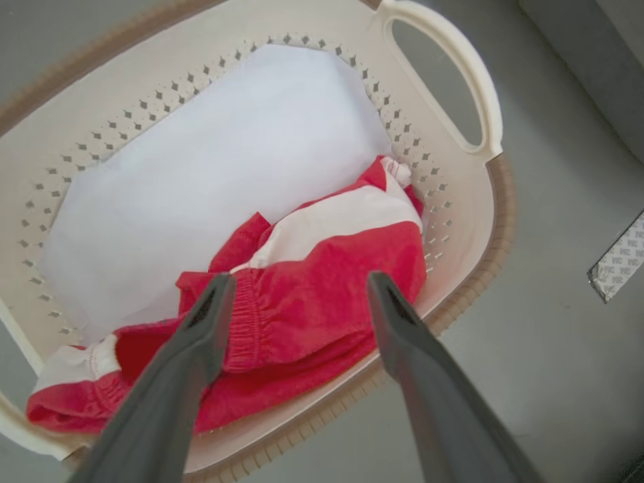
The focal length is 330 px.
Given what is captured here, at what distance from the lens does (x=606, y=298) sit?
1.261 ft

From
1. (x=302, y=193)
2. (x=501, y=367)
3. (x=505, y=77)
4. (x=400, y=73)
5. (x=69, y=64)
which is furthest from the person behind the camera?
(x=505, y=77)

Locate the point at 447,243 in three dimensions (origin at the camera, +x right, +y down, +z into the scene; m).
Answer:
(0.087, 0.001, 0.236)

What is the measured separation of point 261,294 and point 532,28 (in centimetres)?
46.4

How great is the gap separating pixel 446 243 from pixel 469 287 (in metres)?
0.056

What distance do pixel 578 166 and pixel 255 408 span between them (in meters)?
0.440

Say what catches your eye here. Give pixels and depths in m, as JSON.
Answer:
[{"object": "clothing", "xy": [327, 282], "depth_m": 0.182}]

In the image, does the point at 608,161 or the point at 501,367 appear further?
the point at 608,161

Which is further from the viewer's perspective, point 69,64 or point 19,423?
point 69,64

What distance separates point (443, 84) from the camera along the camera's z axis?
38.7 cm

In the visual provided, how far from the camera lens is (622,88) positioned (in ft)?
1.076

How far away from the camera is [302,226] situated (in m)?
0.202

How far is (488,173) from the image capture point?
0.208 metres

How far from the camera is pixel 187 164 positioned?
25.7 centimetres

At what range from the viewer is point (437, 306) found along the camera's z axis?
188 mm

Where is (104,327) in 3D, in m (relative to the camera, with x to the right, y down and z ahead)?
(-0.153, 0.060, 0.216)

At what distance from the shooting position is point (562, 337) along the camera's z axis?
372 millimetres

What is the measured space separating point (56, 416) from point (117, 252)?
4.92 inches
